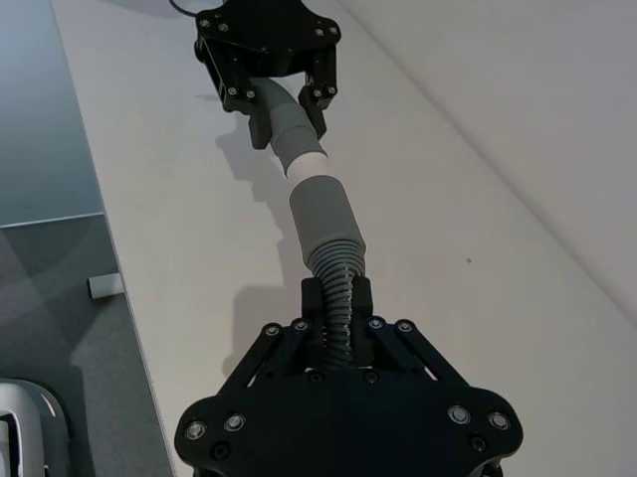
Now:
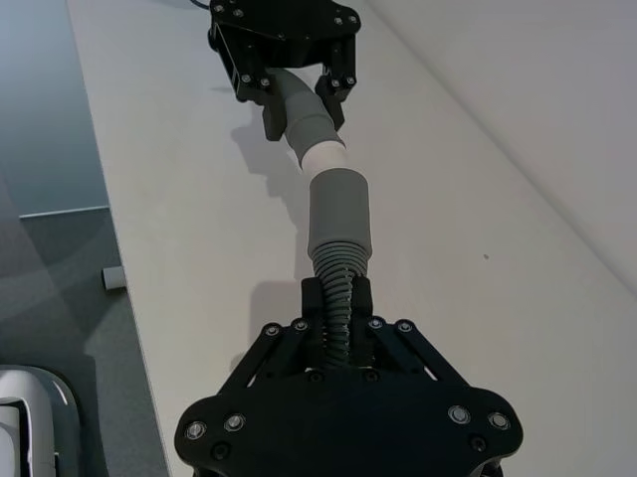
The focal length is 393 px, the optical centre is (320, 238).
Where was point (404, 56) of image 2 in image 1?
[384, 62]
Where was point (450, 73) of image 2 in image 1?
[428, 78]
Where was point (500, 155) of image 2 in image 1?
[477, 157]
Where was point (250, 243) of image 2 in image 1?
[237, 249]
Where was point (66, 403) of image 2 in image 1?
[54, 415]
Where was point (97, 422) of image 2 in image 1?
[85, 433]
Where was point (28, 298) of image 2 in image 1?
[11, 310]
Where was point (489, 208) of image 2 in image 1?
[468, 209]
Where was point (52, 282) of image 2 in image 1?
[36, 293]
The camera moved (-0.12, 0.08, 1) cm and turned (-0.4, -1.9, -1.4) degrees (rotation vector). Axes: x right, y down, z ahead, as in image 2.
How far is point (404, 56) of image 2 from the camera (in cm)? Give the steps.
Match in image 1: (384, 62)
Lens distortion: small
Corrected for the turn = (384, 62) rotated by (0.4, 1.9, 1.4) degrees = (402, 59)
Disparity in y = 59 - 56 = 3 px, too small to triangulate
Depth: about 55.4 cm
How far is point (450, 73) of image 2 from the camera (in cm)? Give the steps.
Match in image 1: (428, 78)
Lens distortion: small
Corrected for the turn = (428, 78) rotated by (0.4, 1.9, 1.4) degrees = (446, 76)
Disparity in x = 446 - 450 = -4 px, too small to triangulate
Depth: about 54.5 cm
